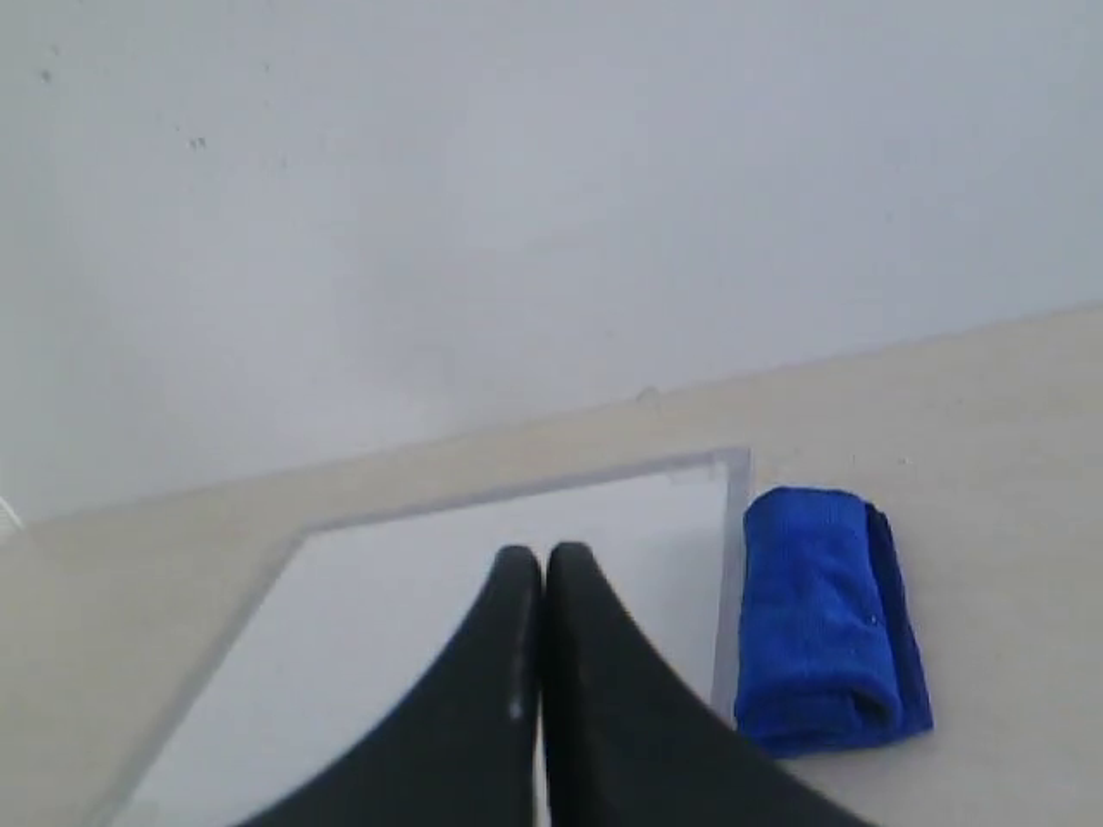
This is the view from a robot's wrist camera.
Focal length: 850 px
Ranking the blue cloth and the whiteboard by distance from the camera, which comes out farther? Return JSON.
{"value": "whiteboard"}

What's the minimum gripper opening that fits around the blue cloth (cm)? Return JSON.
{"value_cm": 8.1}

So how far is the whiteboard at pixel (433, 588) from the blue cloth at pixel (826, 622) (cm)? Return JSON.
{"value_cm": 29.9}

